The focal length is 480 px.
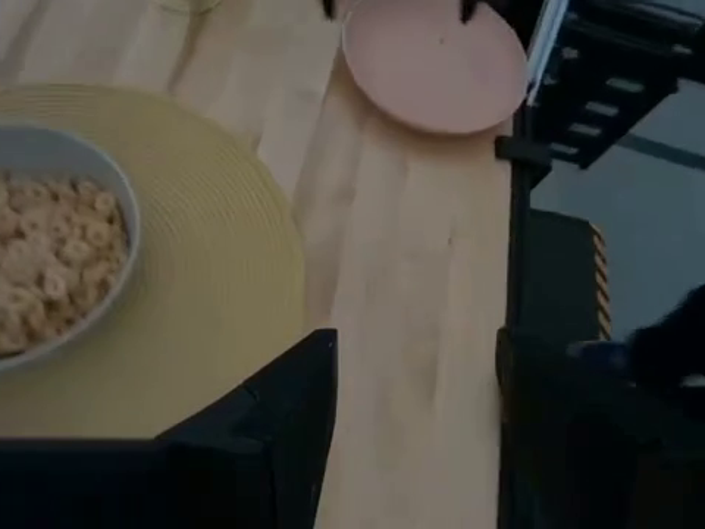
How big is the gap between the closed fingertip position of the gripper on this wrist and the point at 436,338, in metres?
0.296

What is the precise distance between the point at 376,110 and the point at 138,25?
241mm

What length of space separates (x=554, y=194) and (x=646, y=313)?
0.452m

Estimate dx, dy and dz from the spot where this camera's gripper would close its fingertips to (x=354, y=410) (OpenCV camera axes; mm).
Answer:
(-15, 92, 255)

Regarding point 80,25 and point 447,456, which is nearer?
point 447,456

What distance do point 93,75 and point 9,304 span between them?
237 mm

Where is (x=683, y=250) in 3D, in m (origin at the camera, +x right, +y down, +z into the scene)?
(1.098, -0.046, 1.501)

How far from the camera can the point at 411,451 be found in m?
0.359

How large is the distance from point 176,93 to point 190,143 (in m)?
0.057

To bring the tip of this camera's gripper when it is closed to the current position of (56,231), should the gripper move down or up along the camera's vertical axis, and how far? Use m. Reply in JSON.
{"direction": "up", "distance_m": 0.042}

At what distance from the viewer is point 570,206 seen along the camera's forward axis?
4.787 ft

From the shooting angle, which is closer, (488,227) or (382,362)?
(382,362)

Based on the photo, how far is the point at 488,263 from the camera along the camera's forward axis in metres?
0.431

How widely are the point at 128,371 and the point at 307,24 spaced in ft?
1.250

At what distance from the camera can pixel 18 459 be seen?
36 millimetres

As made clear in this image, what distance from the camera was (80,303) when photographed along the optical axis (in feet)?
1.046

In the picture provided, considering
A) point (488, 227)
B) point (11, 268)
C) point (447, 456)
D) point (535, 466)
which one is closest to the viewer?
point (535, 466)

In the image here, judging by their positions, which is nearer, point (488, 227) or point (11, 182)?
point (11, 182)

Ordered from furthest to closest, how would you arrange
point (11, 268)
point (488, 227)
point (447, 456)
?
1. point (488, 227)
2. point (447, 456)
3. point (11, 268)

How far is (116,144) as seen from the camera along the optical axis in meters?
0.413

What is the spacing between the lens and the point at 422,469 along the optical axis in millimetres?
356

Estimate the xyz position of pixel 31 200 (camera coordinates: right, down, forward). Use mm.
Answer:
(-221, -44, 340)

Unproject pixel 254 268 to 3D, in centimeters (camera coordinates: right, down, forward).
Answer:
(-7.8, 0.3, 39.1)

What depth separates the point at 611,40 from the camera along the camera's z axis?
54.7cm

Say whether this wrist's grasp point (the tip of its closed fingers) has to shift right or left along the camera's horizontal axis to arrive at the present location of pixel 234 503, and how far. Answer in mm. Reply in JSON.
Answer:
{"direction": "left", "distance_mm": 29}

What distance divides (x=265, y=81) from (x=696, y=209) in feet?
5.670

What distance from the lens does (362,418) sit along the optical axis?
36.3 centimetres
